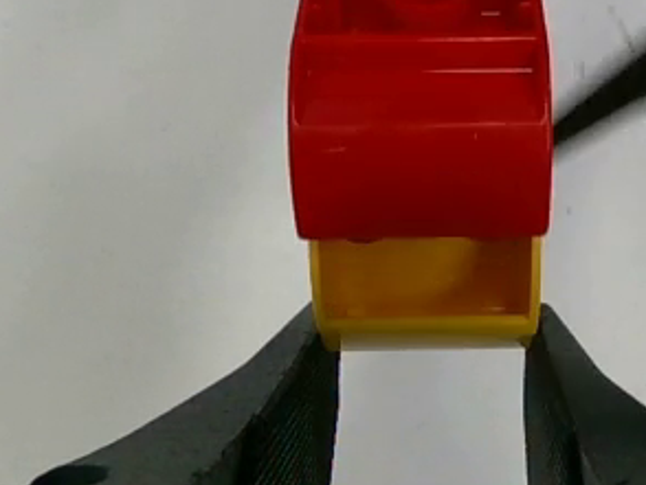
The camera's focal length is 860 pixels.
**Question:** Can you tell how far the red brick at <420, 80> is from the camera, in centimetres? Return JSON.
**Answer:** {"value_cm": 10.5}

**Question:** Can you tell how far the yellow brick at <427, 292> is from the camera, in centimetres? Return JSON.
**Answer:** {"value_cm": 12.2}

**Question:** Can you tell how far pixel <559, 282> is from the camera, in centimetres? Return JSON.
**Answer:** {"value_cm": 44.8}

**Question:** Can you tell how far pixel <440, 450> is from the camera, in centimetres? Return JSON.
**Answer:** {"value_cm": 40.5}

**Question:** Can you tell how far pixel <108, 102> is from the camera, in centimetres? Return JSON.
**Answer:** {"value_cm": 43.7}

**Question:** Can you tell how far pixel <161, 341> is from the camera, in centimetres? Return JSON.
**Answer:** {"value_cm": 40.0}

